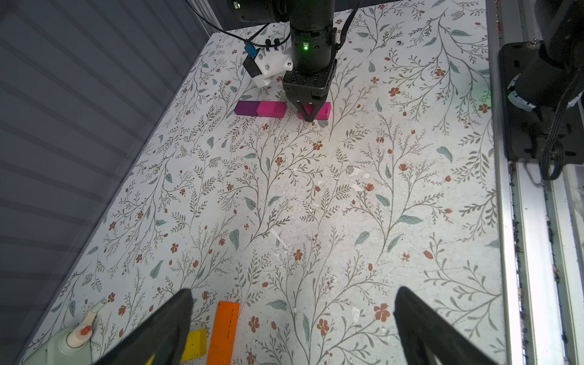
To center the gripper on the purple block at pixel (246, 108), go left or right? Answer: Left
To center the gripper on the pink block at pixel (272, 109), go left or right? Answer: Left
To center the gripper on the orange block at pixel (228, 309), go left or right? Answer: Left
